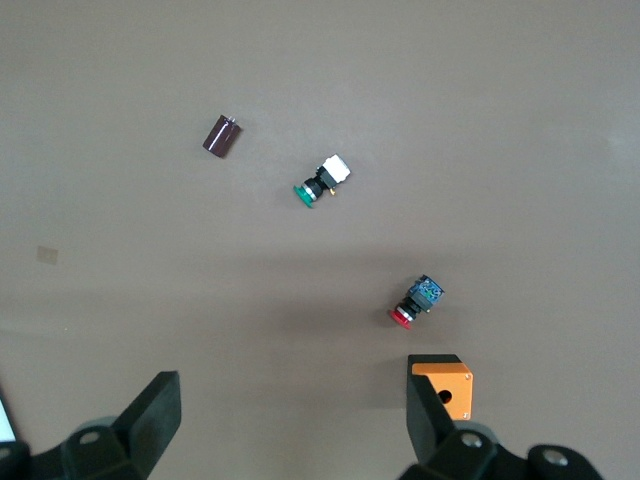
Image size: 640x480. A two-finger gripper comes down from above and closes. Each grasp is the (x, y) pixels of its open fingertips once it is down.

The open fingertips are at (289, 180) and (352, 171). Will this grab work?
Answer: Yes

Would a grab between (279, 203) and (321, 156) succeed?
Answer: No

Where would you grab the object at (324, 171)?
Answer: [[310, 166], [336, 199]]

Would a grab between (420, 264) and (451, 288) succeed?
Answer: No

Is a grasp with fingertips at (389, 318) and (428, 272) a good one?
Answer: Yes

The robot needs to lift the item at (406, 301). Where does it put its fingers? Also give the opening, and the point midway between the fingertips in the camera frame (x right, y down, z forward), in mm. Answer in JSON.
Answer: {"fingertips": [[400, 288], [430, 312]], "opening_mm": 59, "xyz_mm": [138, 87, 572]}

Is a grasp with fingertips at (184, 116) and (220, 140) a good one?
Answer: No

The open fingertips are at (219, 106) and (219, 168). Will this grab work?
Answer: Yes

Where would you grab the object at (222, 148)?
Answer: [[208, 127], [239, 147]]

